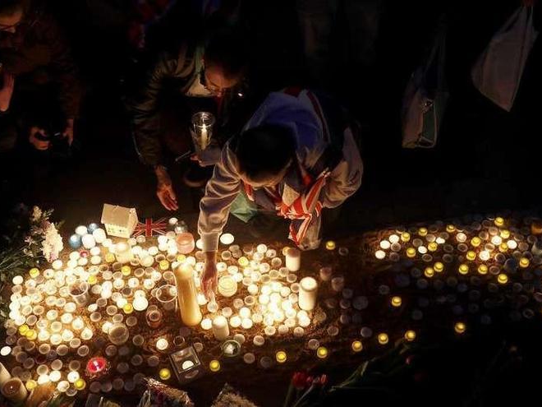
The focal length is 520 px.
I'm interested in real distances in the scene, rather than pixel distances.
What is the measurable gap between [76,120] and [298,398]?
3302 mm

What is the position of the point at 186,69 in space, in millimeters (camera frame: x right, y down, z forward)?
(-582, -925, 3558)

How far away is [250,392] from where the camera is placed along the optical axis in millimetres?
3254

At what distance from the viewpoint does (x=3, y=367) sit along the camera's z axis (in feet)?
9.59

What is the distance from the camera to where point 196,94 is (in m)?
3.83

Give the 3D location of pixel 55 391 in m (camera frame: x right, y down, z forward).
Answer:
(-1.30, 1.13, 3.05)

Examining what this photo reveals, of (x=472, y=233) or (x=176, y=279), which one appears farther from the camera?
(x=472, y=233)

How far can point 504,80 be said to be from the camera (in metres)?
4.42

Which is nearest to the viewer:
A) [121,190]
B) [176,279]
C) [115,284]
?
[176,279]

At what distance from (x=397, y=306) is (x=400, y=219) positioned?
0.92m

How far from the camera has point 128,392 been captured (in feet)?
10.4

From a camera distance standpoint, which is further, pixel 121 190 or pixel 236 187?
pixel 121 190

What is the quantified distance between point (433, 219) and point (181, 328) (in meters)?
2.17

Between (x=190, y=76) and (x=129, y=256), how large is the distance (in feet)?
4.48

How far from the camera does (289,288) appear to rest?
3.66 metres

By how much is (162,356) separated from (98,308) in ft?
1.89

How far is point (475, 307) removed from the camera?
366 cm

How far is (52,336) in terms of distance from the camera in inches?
131

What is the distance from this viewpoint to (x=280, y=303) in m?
3.58

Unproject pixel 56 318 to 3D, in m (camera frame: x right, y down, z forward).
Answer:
(-1.45, 0.78, 3.42)

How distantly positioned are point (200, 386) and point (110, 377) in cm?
57

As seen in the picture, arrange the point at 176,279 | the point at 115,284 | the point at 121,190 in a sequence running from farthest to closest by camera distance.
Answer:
the point at 121,190
the point at 115,284
the point at 176,279

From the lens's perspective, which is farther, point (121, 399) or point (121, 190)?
point (121, 190)
